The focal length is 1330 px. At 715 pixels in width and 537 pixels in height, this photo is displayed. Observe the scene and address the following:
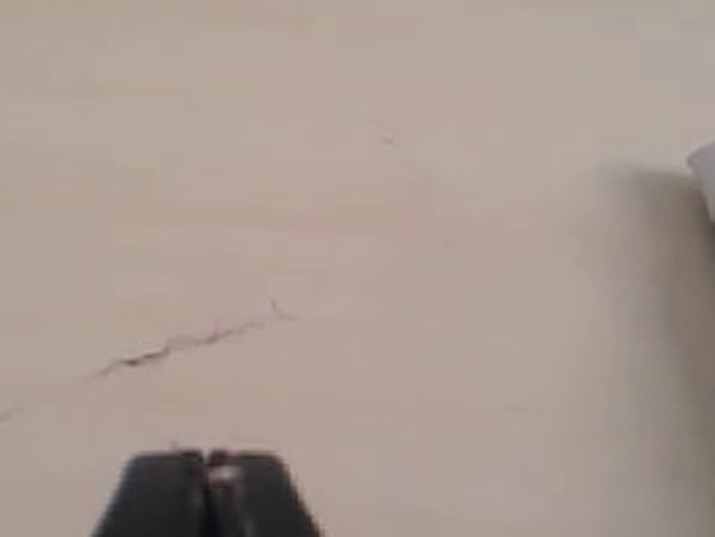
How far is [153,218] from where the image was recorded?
0.43m

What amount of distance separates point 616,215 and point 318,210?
0.10m

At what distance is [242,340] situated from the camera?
39.4cm

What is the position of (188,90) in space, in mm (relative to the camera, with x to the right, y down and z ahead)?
(-64, -67, 499)

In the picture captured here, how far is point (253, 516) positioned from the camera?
0.334 ft

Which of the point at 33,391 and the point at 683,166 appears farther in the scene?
the point at 683,166

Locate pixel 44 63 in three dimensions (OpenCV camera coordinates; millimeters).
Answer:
(-120, -78, 499)

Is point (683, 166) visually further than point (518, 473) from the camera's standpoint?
Yes

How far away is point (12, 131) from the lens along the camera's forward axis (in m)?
0.46

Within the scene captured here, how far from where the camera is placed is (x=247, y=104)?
498mm

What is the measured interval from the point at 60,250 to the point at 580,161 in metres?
0.20

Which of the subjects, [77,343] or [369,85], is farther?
[369,85]

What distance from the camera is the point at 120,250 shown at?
41.7 cm

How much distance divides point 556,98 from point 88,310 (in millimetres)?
227

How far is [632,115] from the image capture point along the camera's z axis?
1.746 ft

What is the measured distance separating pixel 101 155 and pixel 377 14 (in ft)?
0.54

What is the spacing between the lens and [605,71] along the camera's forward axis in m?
0.56

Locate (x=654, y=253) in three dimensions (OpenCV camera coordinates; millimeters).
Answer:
(98, -5, 462)

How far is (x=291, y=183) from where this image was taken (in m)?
0.46

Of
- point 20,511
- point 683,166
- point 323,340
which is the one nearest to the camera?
point 20,511

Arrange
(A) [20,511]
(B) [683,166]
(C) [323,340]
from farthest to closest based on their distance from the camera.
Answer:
(B) [683,166] → (C) [323,340] → (A) [20,511]

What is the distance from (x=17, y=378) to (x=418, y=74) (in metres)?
0.23
